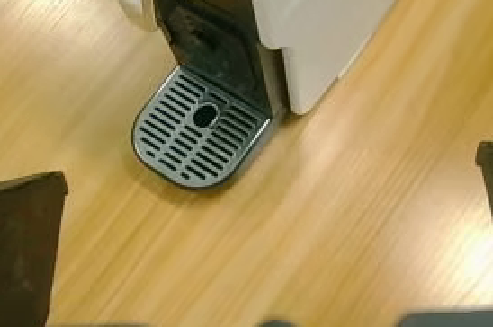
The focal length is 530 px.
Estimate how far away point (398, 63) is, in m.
0.398
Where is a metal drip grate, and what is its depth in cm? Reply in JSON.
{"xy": [197, 132], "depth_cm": 37.0}
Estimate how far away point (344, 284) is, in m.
0.352
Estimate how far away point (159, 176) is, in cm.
39.0
